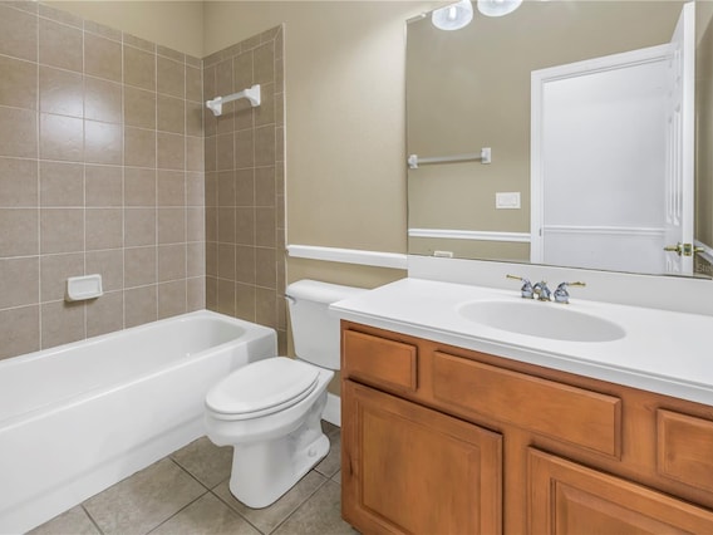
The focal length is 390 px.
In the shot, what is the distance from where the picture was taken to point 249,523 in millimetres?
1385

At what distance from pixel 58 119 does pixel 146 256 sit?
2.75 feet

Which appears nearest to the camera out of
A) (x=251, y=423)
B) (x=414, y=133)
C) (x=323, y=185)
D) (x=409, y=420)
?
(x=409, y=420)

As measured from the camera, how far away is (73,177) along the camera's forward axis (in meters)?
1.99

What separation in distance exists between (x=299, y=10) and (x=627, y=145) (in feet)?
5.45

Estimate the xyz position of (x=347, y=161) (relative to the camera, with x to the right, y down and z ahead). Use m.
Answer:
(-0.05, -0.52, 1.90)

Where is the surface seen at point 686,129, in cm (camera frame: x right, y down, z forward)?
(98, -41, 119)

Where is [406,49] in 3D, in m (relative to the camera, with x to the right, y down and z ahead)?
(0.21, -0.93, 1.66)

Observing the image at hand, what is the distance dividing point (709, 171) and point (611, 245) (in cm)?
31

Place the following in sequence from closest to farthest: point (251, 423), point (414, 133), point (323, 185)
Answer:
1. point (251, 423)
2. point (414, 133)
3. point (323, 185)

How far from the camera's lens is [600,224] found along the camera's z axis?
1.34 meters

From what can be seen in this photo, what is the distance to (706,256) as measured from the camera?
1.18 meters

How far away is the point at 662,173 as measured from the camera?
4.06 ft

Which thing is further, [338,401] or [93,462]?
[338,401]

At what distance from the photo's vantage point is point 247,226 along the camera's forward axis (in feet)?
7.75

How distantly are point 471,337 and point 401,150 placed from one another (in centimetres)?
101

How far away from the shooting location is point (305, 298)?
182cm

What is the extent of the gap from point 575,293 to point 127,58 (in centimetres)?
257

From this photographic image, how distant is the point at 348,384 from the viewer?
4.14ft

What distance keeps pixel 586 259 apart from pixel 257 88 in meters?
1.87

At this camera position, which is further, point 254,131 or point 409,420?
point 254,131

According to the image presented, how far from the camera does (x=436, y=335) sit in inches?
41.5

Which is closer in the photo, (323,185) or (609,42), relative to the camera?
(609,42)
